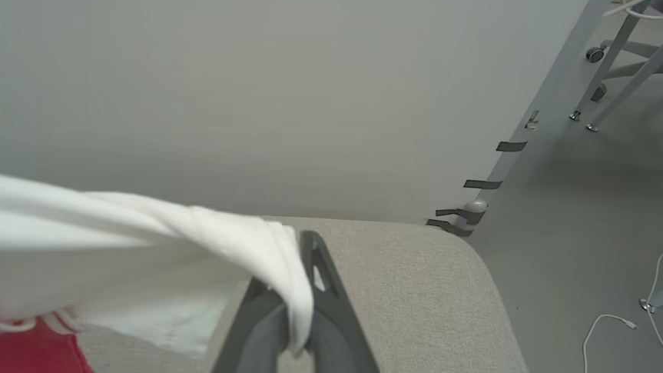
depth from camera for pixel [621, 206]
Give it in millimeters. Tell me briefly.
Seen from the camera, pixel [621, 206] lies at a depth of 1302 millimeters.
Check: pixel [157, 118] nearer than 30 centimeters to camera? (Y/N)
N
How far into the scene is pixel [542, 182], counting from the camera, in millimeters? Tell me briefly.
Pixel [542, 182] appears at a camera distance of 1348 millimeters.
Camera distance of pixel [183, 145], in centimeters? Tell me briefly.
Relative to the camera, pixel [183, 145] sits at a depth of 67.0 centimeters.
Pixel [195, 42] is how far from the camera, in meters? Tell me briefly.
Pixel [195, 42] is at a depth of 0.536 meters.
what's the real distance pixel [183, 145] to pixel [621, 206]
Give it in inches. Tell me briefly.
Measured in 3D, the distance from pixel [183, 145] to pixel [621, 206] is 53.4 inches.
